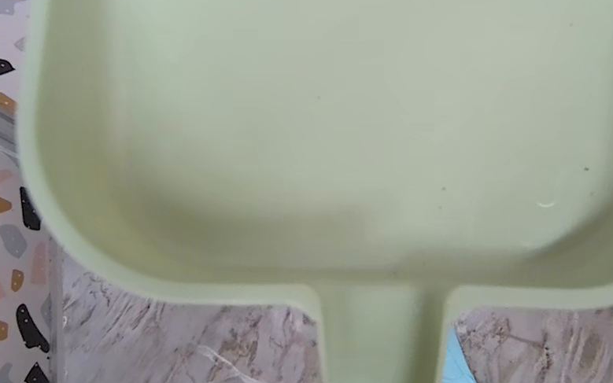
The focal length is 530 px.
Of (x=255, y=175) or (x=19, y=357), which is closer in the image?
(x=255, y=175)

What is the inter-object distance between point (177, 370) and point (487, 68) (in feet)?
1.449

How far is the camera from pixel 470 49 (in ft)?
0.358

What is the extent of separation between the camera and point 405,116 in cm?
10.9

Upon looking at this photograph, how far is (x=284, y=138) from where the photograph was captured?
4.38 inches

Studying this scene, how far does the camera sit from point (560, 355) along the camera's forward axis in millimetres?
343

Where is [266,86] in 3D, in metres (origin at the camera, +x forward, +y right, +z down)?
(0.113, -0.008, -0.020)

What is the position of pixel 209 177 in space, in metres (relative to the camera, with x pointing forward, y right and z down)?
(0.111, -0.019, -0.003)

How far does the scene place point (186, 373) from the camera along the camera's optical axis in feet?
1.583

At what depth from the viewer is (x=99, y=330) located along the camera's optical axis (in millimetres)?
549

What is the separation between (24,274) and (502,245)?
664 mm

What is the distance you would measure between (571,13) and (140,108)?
0.092 metres

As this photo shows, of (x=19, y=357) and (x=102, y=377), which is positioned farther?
(x=19, y=357)

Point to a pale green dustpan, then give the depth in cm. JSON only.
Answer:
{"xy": [366, 12], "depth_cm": 11.2}

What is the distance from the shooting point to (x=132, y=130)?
111mm

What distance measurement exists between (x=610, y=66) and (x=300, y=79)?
66mm

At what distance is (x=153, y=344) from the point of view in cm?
51.2
